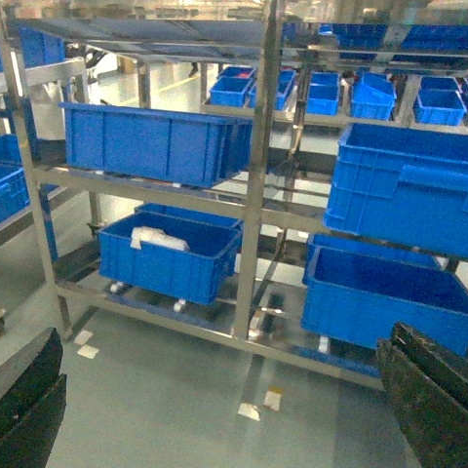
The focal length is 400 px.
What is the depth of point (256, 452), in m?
1.106
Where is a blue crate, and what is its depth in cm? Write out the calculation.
Position in the image: (198, 150)
Endpoints: (150, 177), (156, 111)
Apparent span = sqrt((156 - 150)^2 + (177 - 111)^2) = 66 px
Real span: about 17.1 cm
Distance from the camera = focal length * real span / apparent span = 400 * 17.1 / 66 = 103.6 cm
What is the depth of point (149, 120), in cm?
98.9
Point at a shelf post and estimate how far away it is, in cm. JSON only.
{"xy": [270, 49], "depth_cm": 74.9}
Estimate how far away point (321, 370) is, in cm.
106.0
